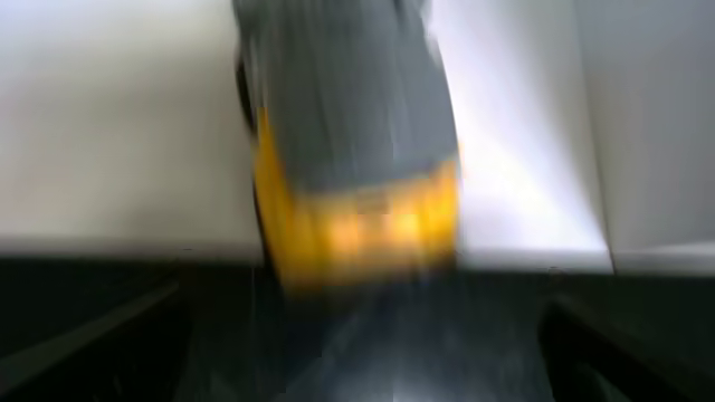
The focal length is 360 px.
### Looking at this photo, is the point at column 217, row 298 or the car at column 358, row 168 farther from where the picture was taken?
point at column 217, row 298

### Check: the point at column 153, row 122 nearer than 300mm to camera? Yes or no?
yes

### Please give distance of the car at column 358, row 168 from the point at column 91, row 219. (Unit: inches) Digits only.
4.1

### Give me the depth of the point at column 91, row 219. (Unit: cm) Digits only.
12.7

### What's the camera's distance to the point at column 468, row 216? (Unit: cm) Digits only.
13.9

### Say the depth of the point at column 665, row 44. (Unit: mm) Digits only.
126

